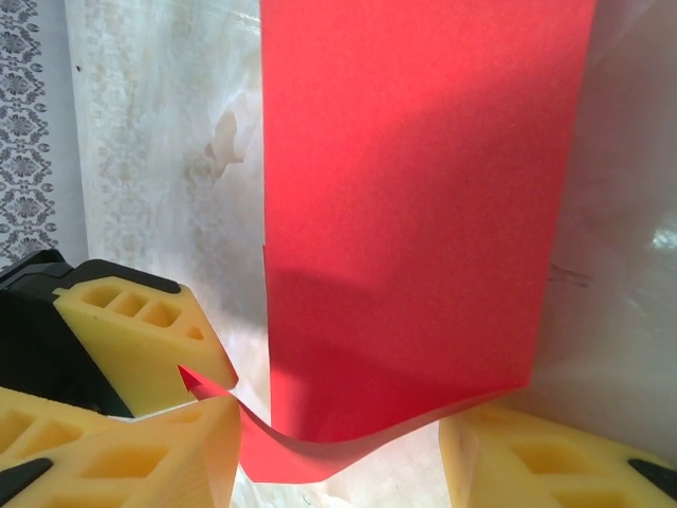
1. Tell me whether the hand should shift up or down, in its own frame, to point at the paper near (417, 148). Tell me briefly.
You'd move up.
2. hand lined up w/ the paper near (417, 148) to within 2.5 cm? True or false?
false
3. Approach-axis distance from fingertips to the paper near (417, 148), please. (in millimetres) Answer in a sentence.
Only counting the approach direction, the paper near (417, 148) is forward of the fingertip plane by 12 mm.
